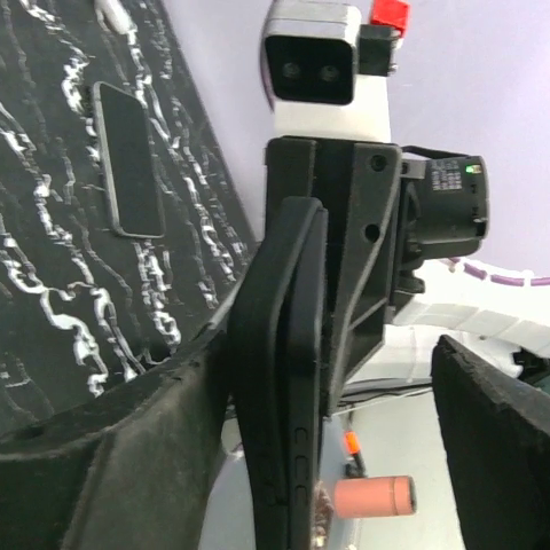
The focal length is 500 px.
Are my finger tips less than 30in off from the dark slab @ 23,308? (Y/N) Y
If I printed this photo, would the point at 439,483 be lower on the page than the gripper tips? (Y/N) Y
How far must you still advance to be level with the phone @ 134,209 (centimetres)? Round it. 28cm
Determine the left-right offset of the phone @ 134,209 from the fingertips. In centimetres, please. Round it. Left 20cm
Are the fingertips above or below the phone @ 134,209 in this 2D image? Below
